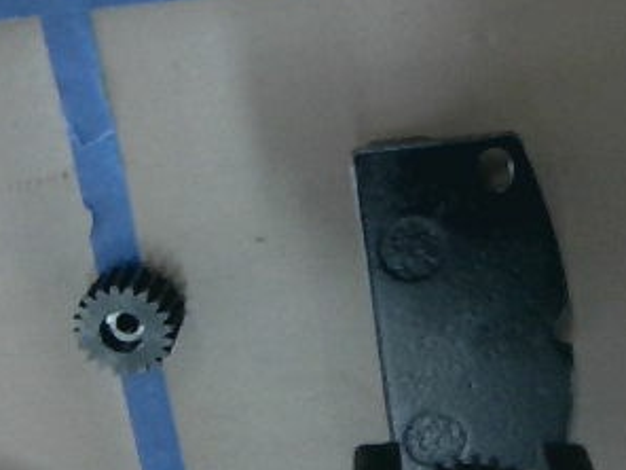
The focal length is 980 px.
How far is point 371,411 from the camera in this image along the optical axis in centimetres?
22.7

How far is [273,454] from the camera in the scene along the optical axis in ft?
0.764

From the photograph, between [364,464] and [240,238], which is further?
[240,238]

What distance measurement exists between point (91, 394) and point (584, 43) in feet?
0.439

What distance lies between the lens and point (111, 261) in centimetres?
21.8

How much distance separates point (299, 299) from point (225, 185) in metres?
0.030

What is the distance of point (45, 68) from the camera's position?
20.3 cm

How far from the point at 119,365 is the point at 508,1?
11.1cm

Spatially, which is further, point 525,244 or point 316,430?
point 316,430

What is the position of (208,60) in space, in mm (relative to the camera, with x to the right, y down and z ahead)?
(-21, -36, 200)

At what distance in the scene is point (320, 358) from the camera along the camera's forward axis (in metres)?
0.223

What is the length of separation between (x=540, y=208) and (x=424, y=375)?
0.146 ft

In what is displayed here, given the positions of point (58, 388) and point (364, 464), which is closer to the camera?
point (364, 464)

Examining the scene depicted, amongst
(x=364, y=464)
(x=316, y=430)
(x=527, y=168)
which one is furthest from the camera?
(x=316, y=430)

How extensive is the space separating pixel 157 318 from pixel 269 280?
25 mm

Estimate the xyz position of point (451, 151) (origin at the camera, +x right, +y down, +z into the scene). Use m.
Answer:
(0.028, -0.017, 0.194)

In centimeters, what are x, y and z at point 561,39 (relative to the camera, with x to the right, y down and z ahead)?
(5.0, -3.9, 19.3)

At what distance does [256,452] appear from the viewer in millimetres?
233

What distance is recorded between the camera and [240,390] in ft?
0.746

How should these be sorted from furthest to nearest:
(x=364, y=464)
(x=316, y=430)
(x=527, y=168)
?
(x=316, y=430) > (x=527, y=168) > (x=364, y=464)

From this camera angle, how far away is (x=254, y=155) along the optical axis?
0.679ft

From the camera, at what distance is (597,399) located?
22.2 cm

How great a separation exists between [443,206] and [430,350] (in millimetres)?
33
